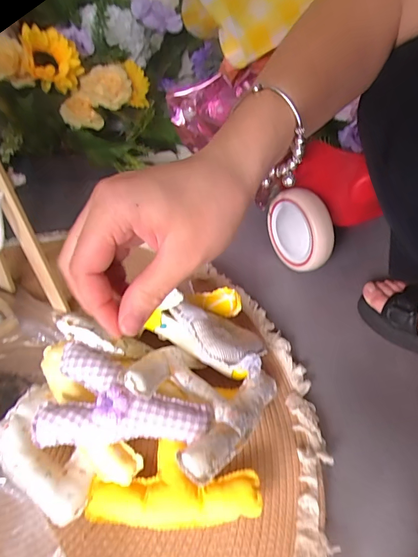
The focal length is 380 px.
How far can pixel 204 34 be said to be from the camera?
633 mm

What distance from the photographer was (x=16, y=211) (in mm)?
469

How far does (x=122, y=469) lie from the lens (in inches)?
16.85

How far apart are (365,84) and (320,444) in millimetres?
410

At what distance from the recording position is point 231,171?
227 millimetres

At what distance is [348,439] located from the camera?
1.703ft

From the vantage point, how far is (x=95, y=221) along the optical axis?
0.664 feet

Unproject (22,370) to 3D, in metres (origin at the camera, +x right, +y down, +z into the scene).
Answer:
(-0.261, 0.129, 0.532)

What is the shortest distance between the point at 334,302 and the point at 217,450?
1.292 ft

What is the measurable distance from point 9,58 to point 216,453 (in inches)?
24.89

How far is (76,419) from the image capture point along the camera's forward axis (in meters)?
0.415

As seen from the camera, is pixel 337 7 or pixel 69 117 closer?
pixel 337 7

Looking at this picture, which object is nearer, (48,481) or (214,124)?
(48,481)

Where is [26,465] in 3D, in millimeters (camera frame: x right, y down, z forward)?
(-200, 205, 415)

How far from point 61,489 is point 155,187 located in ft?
1.218

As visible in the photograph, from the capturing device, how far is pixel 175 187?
8.22 inches

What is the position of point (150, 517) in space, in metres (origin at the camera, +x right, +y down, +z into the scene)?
(-0.064, 0.262, 0.416)

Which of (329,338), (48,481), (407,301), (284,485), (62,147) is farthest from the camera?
(62,147)

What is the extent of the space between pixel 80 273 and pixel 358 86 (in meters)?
0.270

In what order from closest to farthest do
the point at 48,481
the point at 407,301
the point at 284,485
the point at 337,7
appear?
the point at 337,7 → the point at 48,481 → the point at 284,485 → the point at 407,301

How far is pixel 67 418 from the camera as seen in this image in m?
0.414

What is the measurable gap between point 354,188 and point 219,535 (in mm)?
529

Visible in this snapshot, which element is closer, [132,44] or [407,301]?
[407,301]
